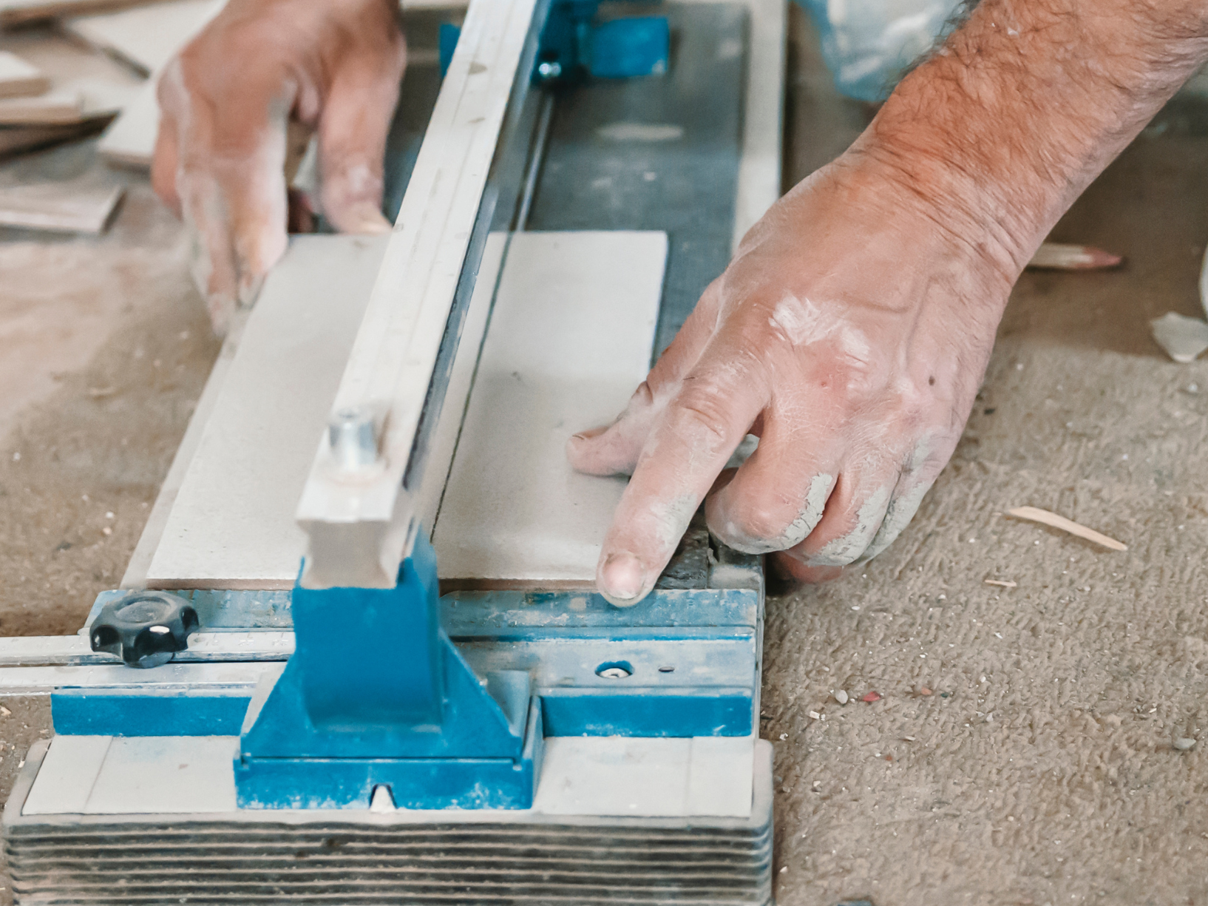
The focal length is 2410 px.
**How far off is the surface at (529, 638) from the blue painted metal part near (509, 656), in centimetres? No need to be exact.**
1 cm

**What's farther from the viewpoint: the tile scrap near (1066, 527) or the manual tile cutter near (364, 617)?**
the tile scrap

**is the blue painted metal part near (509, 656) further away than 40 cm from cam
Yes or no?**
yes

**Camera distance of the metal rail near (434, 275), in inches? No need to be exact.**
34 in

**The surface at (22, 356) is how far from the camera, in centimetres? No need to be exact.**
116 cm

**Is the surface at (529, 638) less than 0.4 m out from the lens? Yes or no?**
no

